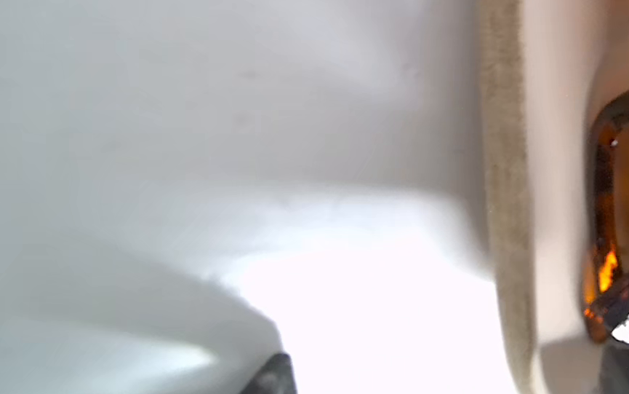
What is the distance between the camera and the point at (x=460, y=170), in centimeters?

10.8 cm

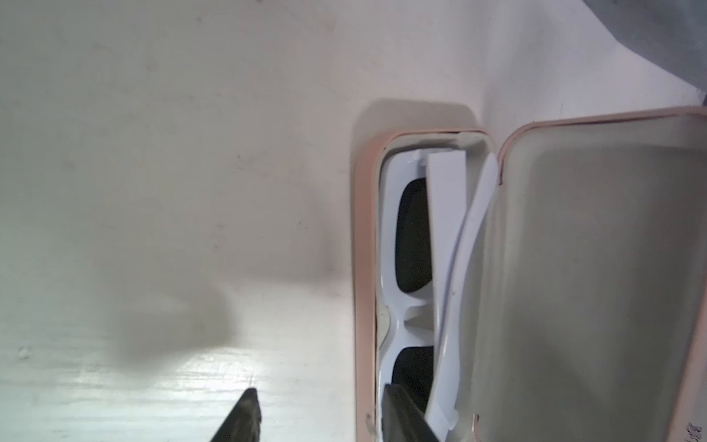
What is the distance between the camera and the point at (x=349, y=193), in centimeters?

12.0 cm

